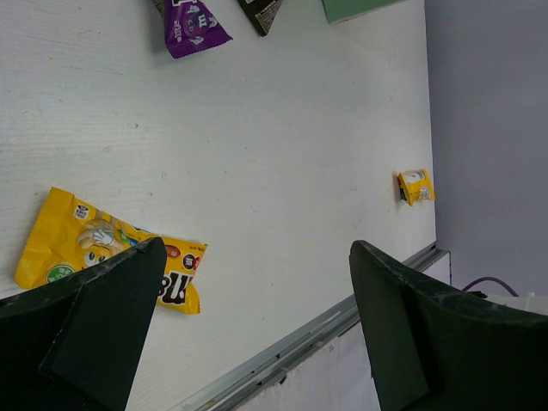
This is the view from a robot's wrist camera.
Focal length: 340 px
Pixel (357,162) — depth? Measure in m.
I'd say 0.515 metres.

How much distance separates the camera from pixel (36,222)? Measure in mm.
It's about 210 millimetres away.

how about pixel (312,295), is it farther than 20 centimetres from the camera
Yes

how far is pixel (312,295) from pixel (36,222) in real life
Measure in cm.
I'd say 32.1 centimetres.

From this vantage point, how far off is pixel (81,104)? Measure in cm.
It's 23.8 centimetres away.

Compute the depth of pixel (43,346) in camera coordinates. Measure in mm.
Looks like 71 millimetres.

